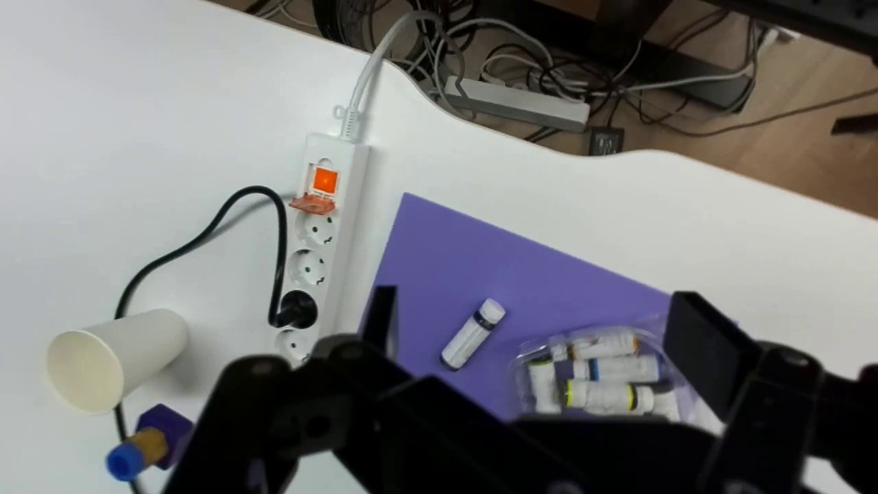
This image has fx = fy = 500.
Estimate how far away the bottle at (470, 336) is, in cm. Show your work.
Real span ≈ 8.0 cm
Edges: (447, 365), (498, 303)
Span in pixels = √((498 − 447)² + (365 − 303)²) = 80 px
Depth = focal length × real span / span in pixels = 500 × 8.0 / 80 = 50.0 cm
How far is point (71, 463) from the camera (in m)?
0.662
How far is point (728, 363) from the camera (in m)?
0.128
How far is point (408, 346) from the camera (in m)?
0.523
